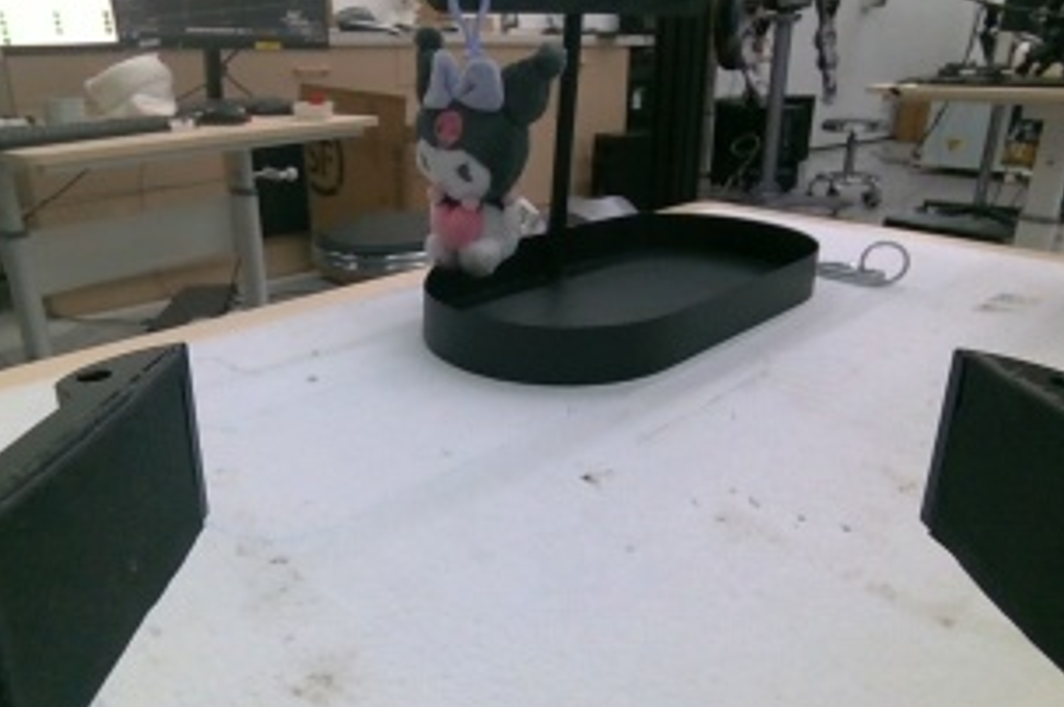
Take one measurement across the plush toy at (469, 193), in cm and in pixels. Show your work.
True span ≈ 11.7 cm
Edges: (459, 269), (488, 61)
Span in pixels = √((488 - 459)² + (269 - 61)²) = 210 px
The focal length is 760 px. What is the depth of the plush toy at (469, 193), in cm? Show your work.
Distance from the camera = focal length × true span / span in pixels = 760 × 11.7 / 210 = 42.3 cm
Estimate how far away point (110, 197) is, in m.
2.05
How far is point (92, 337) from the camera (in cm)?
217.9
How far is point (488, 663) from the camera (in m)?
0.20
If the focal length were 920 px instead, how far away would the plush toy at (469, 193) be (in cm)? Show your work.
Distance from the camera = focal length × true span / span in pixels = 920 × 11.7 / 210 = 51.3 cm
